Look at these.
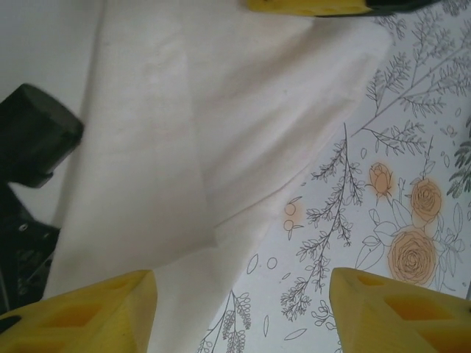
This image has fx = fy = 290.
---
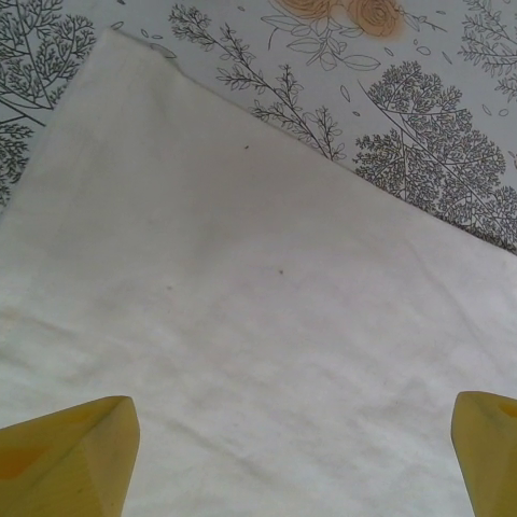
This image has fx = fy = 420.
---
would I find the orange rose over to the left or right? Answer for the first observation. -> right
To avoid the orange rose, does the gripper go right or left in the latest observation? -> left
